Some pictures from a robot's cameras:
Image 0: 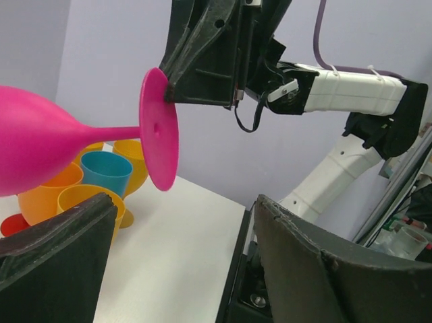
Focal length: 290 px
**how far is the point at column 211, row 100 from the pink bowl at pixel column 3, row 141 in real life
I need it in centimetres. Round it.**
15 centimetres

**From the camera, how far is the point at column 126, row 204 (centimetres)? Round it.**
66 centimetres

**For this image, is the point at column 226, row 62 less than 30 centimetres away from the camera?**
Yes

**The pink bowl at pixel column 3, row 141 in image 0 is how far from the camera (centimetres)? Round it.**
16 centimetres

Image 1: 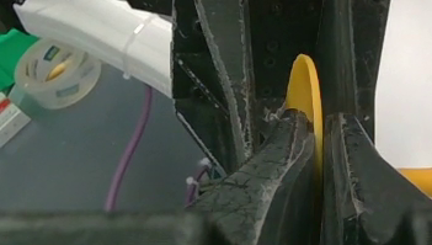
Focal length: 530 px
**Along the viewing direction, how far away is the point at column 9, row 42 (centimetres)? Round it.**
88 centimetres

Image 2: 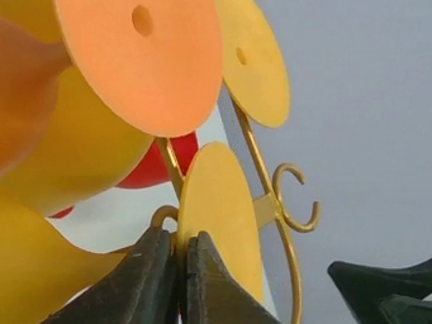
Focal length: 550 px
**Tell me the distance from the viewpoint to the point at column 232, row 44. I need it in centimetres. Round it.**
25 centimetres

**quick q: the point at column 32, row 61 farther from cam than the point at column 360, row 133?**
No

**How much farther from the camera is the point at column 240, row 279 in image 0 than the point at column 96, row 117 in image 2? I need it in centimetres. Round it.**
30 centimetres

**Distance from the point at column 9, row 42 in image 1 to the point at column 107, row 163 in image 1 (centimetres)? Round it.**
30 centimetres

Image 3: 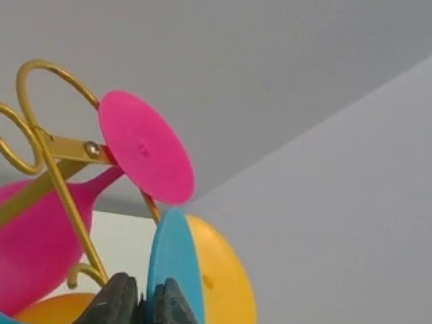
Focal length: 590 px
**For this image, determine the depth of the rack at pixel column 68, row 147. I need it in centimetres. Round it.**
27 centimetres

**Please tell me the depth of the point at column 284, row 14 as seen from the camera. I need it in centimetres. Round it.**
68 centimetres

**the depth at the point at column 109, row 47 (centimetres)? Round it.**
60 centimetres

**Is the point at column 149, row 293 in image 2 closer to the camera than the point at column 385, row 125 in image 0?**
Yes

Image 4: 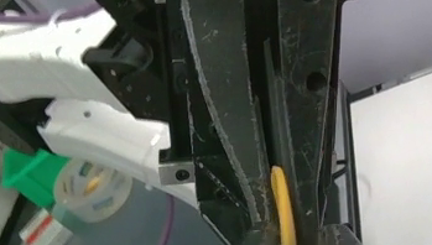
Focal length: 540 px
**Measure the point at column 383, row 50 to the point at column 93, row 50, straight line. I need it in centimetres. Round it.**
46 centimetres

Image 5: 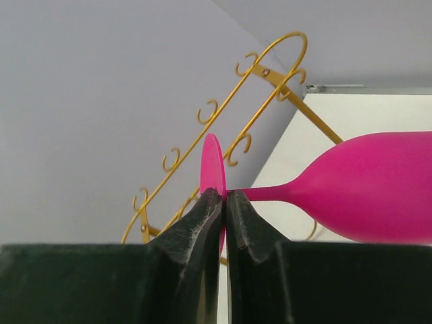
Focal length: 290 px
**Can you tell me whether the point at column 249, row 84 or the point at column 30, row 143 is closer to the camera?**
The point at column 30, row 143

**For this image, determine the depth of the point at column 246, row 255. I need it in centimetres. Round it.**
7 centimetres

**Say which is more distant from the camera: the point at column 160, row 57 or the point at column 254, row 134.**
The point at column 254, row 134

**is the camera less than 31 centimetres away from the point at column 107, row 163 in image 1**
No

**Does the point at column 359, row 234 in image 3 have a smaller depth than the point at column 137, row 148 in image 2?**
No

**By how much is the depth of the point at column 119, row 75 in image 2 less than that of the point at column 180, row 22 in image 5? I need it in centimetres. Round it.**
54 centimetres

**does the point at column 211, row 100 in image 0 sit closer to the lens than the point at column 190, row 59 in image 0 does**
No

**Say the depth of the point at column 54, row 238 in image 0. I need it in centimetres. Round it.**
8 centimetres

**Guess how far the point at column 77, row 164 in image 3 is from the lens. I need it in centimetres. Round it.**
28 centimetres

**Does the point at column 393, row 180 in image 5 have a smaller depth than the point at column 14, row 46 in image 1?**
Yes

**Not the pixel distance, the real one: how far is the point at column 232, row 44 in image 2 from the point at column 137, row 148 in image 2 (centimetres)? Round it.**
8 centimetres

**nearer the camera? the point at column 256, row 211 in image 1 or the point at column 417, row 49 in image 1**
The point at column 256, row 211 in image 1

